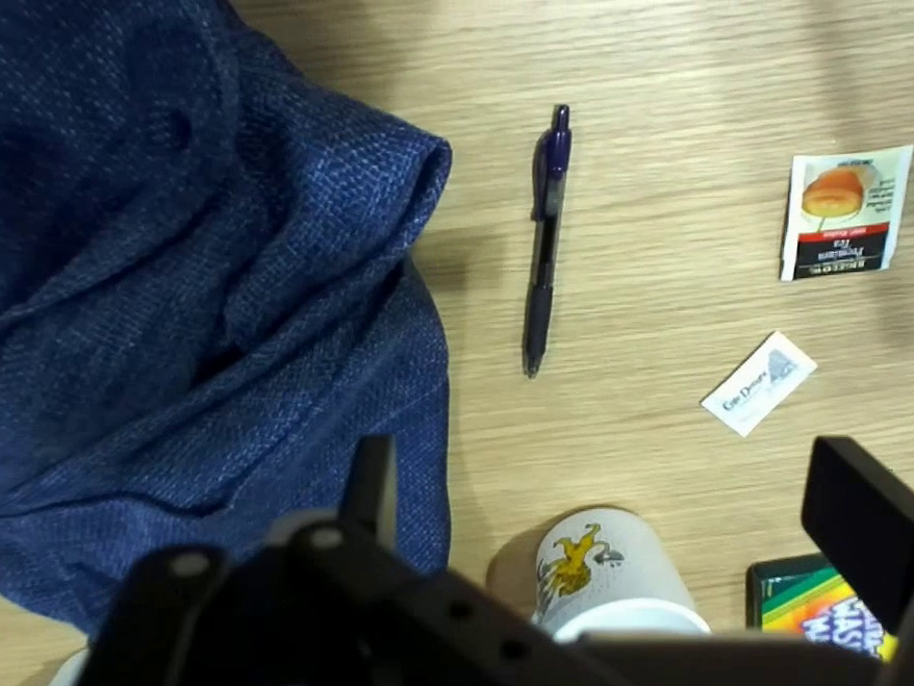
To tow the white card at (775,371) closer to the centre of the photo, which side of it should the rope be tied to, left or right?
Left

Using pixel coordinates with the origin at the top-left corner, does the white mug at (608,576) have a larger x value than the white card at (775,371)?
No

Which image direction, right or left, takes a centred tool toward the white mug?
Right

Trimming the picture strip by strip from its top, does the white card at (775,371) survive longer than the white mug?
No

